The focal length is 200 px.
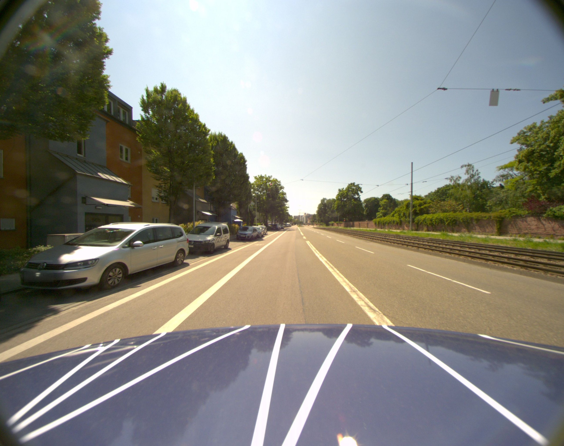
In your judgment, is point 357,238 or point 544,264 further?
point 357,238

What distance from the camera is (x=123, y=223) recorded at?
12.1m

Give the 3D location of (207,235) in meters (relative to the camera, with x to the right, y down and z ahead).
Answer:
(-5.05, 0.67, 13.17)

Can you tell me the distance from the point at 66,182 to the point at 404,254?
55.0 ft

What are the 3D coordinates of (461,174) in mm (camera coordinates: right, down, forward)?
(39457, -11237, 43835)

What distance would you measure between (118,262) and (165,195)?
1257 cm

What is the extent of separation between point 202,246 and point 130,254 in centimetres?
522

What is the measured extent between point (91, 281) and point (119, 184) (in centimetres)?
936

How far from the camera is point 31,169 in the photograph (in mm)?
9629

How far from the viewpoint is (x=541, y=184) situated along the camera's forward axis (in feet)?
57.2

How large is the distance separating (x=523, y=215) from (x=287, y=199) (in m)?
53.9

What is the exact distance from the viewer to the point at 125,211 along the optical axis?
1215 cm

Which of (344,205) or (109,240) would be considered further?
(344,205)

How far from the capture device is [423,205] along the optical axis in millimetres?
32165

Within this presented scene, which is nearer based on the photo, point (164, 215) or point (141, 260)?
point (141, 260)

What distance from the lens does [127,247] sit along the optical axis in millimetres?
5680

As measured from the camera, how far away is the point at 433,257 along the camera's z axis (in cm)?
935

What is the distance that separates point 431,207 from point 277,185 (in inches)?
1424

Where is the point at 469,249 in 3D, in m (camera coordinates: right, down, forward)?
(11.23, 1.45, 11.95)

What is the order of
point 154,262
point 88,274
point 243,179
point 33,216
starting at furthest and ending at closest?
1. point 243,179
2. point 33,216
3. point 154,262
4. point 88,274

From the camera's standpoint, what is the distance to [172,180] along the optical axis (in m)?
15.1

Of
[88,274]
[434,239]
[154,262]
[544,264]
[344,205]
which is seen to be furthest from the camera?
[344,205]

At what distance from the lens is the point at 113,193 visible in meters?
11.4
